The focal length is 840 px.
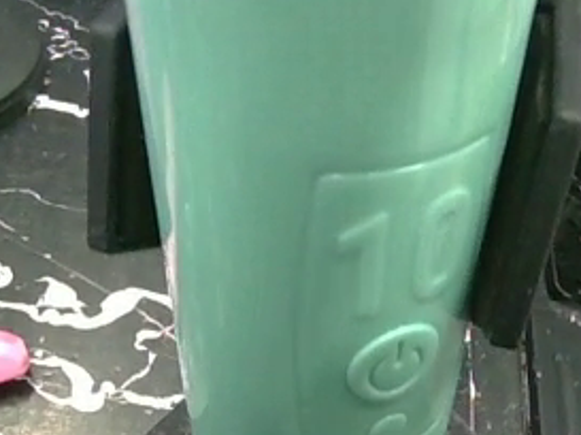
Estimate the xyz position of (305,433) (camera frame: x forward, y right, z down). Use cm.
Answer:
(8.7, 0.2, 2.3)

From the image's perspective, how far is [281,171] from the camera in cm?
6.9

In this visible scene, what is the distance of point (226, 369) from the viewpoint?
0.085 metres

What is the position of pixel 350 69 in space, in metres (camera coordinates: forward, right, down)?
(0.063, 0.004, -0.011)

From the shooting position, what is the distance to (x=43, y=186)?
1.373 feet

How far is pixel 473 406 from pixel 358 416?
32.9cm

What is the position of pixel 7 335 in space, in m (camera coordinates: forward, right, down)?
(0.347, -0.117, 0.049)

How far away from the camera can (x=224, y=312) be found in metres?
0.081

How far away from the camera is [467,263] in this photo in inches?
3.19

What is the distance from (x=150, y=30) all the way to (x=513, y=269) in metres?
0.041

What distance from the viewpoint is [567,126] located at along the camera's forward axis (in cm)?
7.6

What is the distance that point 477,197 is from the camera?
76 millimetres

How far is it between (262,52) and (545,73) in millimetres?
30

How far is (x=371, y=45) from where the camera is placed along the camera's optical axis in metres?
0.062

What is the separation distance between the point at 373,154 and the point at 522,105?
2.0cm

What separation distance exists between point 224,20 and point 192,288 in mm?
29

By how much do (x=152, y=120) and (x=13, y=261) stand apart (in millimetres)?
337

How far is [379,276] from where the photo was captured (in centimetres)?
7.5
